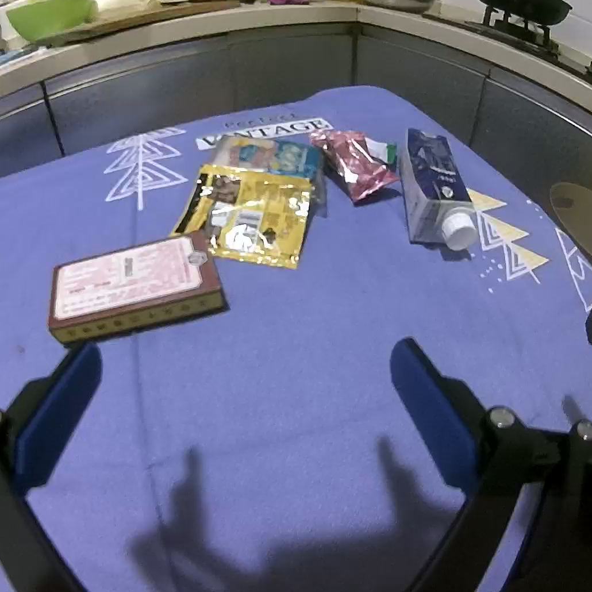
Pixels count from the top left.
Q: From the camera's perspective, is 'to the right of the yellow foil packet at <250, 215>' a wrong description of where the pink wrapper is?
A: no
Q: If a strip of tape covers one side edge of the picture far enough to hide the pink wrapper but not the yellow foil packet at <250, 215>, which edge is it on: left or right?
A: right
